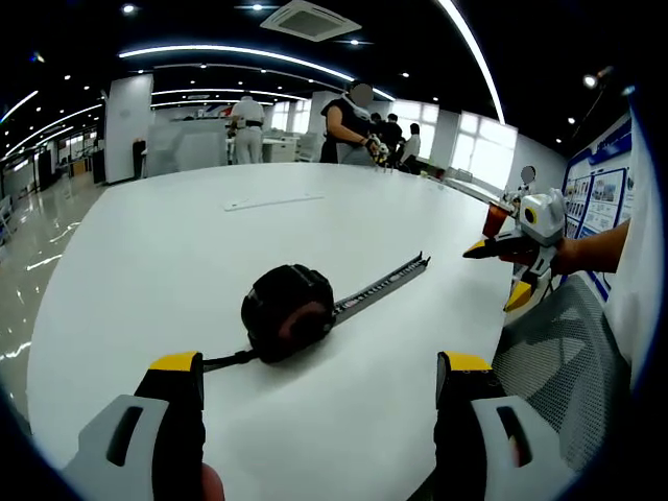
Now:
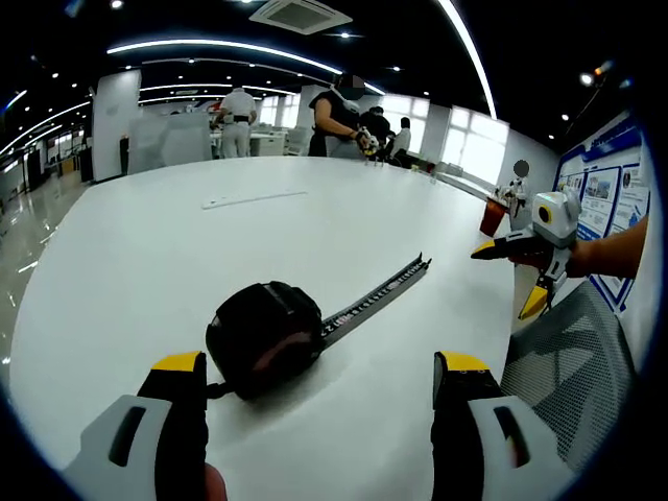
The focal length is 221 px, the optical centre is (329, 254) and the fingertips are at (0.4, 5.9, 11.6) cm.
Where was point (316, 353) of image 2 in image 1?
[328, 326]
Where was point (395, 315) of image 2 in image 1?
[395, 303]
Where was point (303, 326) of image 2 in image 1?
[319, 297]
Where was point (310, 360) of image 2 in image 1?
[322, 333]
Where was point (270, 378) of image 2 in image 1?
[290, 343]
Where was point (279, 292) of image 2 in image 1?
[301, 271]
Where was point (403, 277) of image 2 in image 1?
[404, 271]
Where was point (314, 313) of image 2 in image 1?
[328, 289]
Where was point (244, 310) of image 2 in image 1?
[274, 284]
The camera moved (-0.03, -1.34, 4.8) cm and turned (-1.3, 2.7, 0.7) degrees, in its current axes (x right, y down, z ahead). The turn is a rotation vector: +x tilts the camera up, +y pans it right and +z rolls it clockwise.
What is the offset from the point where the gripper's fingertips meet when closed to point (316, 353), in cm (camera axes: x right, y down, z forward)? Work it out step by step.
Match in image 1: (328, 326)
Lens distortion: too large to triangulate
Estimated depth ≈ 17.6 cm
Right of the camera ≈ -1.1 cm
Down from the camera ≈ 8.5 cm
From the fingertips = (right, down, depth) - fingertips = (-1.1, 8.5, 17.6) - (0.4, 5.9, 11.6) = (-1.5, 2.6, 6.0) cm
Between the fingers? no
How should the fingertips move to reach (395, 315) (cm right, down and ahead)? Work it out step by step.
Match in image 1: (395, 303)
Lens distortion: small
Corrected for the turn = (395, 303) rotated by (1.3, -2.7, -0.7) degrees = (384, 296)
Shift in y = 296 - 315 = -19 px
Pixels from centre = 296 - 254 = 42 px
Depth = (focal length · move down - pixels from centre · move ahead) / shift = (221 · (-1.34) - 42 · 4.8) / (-19) = (-296.14 - 201.6) / (-19) = -497.74 / (-19) = 26.2 cm
Right of the camera ≈ 8.2 cm
Down from the camera ≈ 7.7 cm
From the fingertips = (right, down, depth) - fingertips = (8.2, 7.7, 26.2) - (0.4, 5.9, 11.6) = (7.8, 1.8, 14.6) cm
Between the fingers? no
